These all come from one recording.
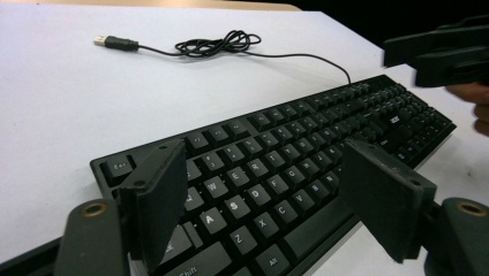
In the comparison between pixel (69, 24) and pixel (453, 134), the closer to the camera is pixel (69, 24).
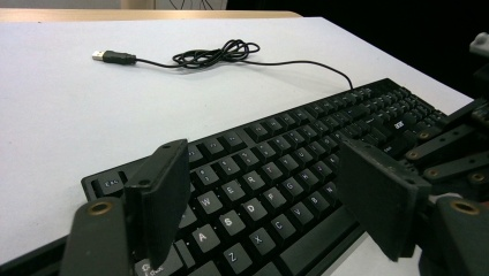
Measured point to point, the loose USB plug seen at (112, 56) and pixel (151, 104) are 9 cm apart.
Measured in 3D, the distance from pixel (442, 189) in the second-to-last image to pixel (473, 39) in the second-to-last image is 15 cm.
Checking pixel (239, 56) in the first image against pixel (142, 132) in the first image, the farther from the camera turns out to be pixel (239, 56) in the first image.
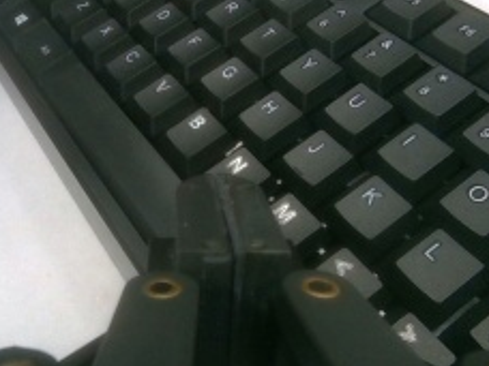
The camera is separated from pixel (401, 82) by 14 cm.
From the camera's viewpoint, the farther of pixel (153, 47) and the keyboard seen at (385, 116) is pixel (153, 47).
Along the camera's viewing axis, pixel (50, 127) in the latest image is 15 cm out.
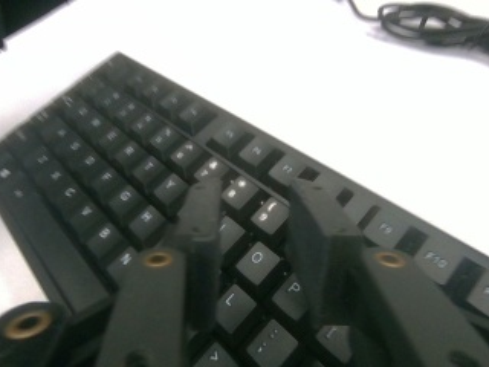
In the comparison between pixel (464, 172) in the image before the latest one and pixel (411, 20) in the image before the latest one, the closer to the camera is pixel (464, 172) in the image before the latest one.
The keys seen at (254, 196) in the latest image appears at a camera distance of 15 cm.
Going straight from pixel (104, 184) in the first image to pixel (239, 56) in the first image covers 26 cm.
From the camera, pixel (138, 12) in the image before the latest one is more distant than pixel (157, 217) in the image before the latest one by 4 cm.
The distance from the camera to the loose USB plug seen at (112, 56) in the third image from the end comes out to 28 cm.
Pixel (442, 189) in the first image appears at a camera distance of 27 cm.
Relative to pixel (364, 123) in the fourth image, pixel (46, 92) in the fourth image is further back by 7 cm.
